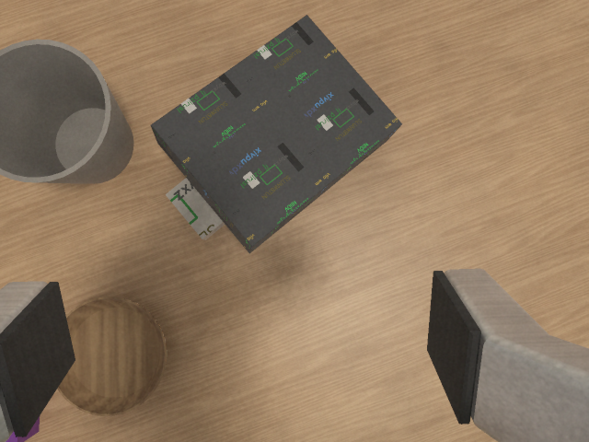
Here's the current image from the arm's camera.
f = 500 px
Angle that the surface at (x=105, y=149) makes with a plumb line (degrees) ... 9 degrees
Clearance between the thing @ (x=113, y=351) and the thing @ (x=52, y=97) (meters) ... 0.078 m
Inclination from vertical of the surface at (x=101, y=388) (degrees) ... 90 degrees
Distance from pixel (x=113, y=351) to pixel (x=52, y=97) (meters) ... 0.178 m
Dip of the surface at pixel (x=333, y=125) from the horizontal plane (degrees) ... 9 degrees
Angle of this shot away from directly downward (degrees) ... 5 degrees
